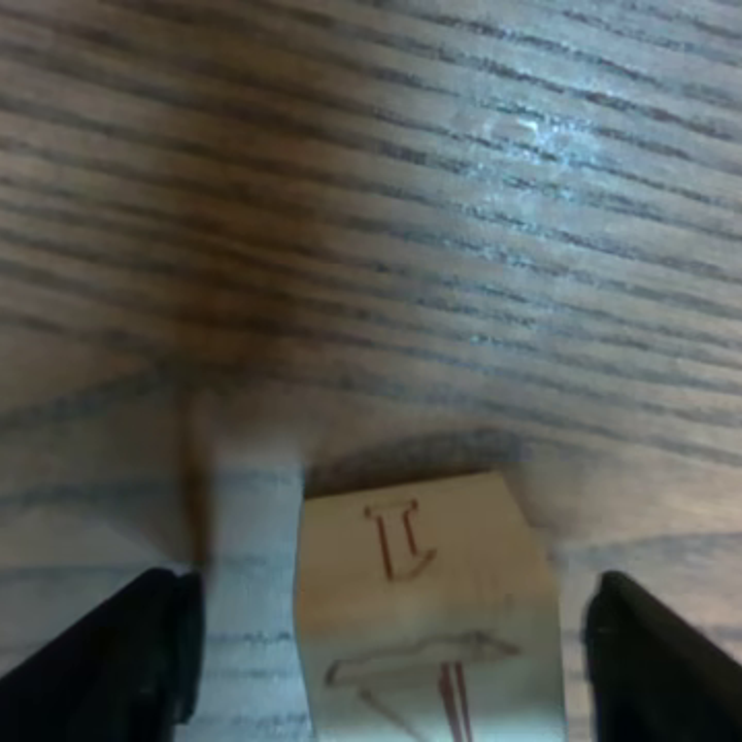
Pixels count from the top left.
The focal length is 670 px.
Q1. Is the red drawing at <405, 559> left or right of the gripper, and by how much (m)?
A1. Right 0.005 meters.

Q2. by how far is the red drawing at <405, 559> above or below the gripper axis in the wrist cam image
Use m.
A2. Up 0.014 meters.

